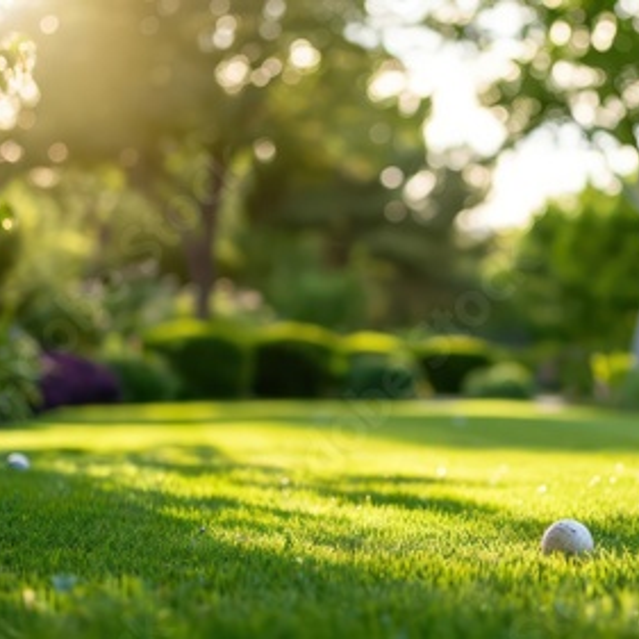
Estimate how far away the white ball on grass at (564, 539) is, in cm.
486.3
